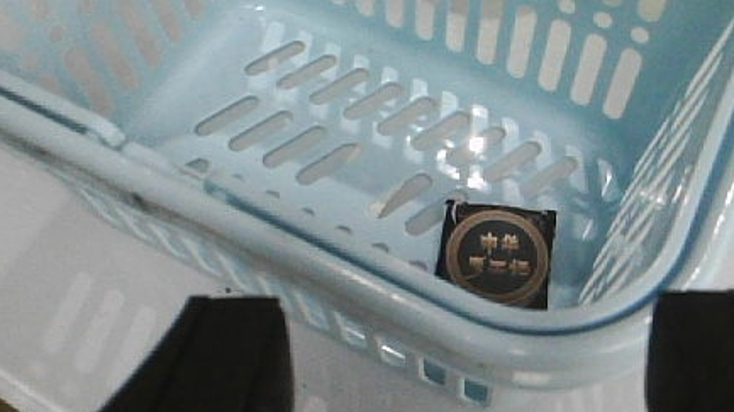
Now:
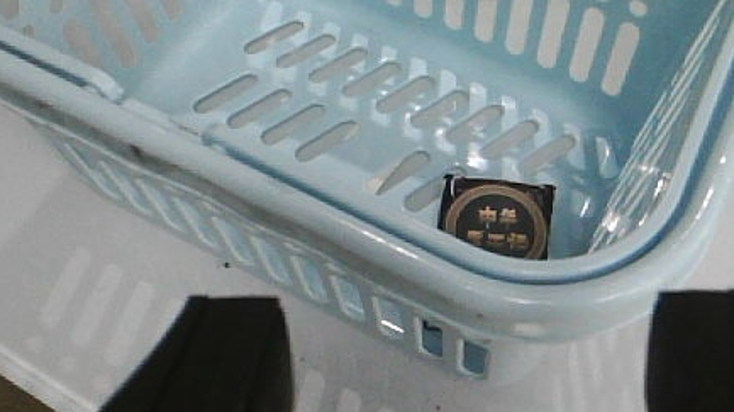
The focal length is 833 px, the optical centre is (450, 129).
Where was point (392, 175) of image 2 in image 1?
[394, 198]
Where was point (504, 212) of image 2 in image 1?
[505, 238]
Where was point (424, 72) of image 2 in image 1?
[425, 93]
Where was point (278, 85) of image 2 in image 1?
[280, 107]
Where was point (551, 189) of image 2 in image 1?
[553, 214]
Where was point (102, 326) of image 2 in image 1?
[104, 352]
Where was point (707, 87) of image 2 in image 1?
[708, 130]
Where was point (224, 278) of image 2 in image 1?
hidden
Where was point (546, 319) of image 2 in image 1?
[547, 371]
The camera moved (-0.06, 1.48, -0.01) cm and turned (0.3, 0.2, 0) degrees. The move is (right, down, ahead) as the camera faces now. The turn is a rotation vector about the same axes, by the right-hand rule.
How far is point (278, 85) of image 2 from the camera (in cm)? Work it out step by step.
Same point in image 1: (280, 107)
Lens distortion: small
With the camera's turn undone = (280, 107) rotated by (-0.3, -0.2, 0) degrees = (277, 111)
Shift in y = 111 − 85 = 26 px
Pixels from centre = 111 − 129 = -18 px
Depth = (focal length × move down − pixels from centre × move ahead) ÷ shift = (833 × 1.48 − (-18) × (-0.01)) ÷ 26 = (1232.84 − 0.18) ÷ 26 = 1232.66 ÷ 26 = 47.4 cm
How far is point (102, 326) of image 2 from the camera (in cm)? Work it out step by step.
Same point in image 1: (104, 352)
Lens distortion: small
With the camera's turn undone = (104, 352) rotated by (-0.3, -0.2, 0) degrees = (100, 357)
Shift in y = 357 − 326 = 31 px
Pixels from centre = 357 − 129 = 228 px
Depth = (focal length × move down − pixels from centre × move ahead) ÷ shift = (833 × 1.48 − 228 × (-0.01)) ÷ 31 = (1232.84 − (-2.28)) ÷ 31 = 1235.12 ÷ 31 = 39.8 cm
